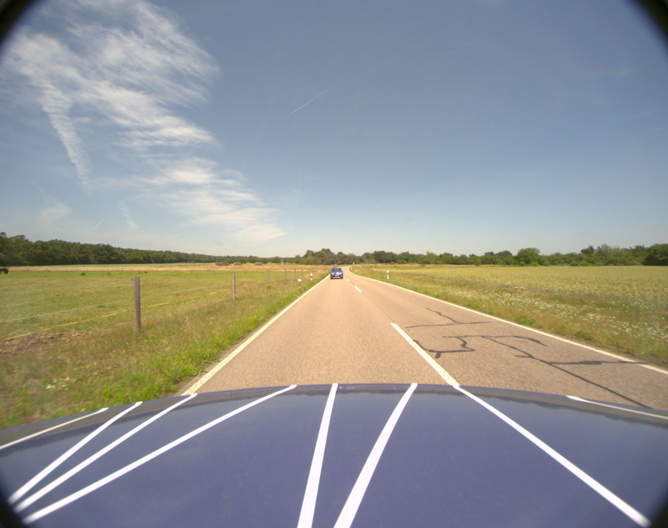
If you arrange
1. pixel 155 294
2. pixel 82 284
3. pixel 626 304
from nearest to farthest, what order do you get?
pixel 626 304
pixel 155 294
pixel 82 284

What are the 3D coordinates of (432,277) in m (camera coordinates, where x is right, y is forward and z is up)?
(11.85, 28.78, -1.30)

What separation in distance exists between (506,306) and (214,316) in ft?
33.5

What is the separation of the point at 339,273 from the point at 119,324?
27264 millimetres

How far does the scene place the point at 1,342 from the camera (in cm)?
568

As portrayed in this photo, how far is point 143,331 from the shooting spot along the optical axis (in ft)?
18.0

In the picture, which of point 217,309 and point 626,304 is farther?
point 626,304

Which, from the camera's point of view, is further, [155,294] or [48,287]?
[48,287]

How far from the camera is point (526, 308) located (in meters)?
8.91

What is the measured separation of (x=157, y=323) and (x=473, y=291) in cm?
1613

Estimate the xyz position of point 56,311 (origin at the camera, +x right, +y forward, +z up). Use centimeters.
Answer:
(-1141, 958, -183)

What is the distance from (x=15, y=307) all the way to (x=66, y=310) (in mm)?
3042

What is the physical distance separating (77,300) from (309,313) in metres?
12.9

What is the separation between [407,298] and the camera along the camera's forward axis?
11997 mm

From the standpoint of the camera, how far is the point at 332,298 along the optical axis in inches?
477

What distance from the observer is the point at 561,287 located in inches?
574

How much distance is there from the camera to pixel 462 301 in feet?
31.2

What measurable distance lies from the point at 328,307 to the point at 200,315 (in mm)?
4517

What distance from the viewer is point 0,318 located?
8241 millimetres

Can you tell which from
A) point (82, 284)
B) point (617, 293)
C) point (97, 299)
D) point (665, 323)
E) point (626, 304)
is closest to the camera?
point (665, 323)

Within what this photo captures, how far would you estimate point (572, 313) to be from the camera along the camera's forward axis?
8574 millimetres

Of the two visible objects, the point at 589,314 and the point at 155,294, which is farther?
the point at 155,294

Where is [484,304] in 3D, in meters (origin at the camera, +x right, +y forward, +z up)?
(5.71, 8.95, -1.45)
